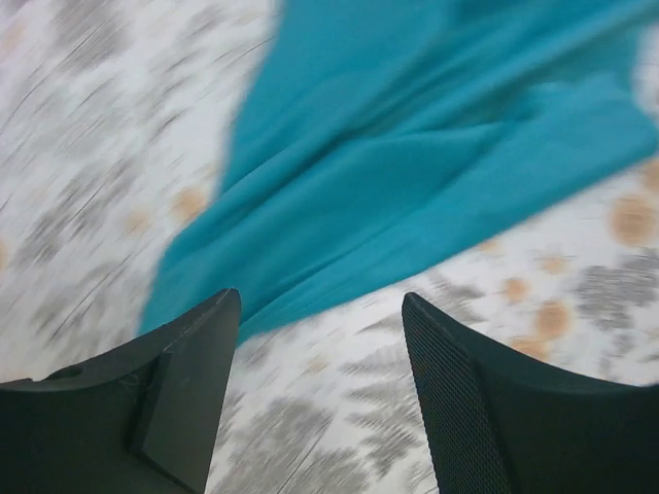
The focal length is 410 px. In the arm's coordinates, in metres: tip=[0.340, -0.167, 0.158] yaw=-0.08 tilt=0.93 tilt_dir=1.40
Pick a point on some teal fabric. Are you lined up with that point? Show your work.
Teal fabric: at (406, 128)
Spot straight below the gripper: (296, 284)
Error right in the image ≈ 0.079 m
Error up in the image ≈ 0.116 m
Image right, in the arm's axes = (cos(yaw), sin(yaw)) = (cos(-0.08), sin(-0.08)) = (0.997, -0.080)
Image up, in the arm's axes = (-sin(yaw), cos(yaw)) = (0.080, 0.997)
Move = error right * image right + error up * image up = 0.079 * (0.997, -0.080) + 0.116 * (0.080, 0.997) = (0.088, 0.109) m
New position = tip + move = (0.340, -0.167) + (0.088, 0.109) = (0.428, -0.058) m
Length of the move = sqrt(0.088^2 + 0.109^2) = 0.140 m
Lined up (within 0.02 m)? 0.140 >= 0.02, so no
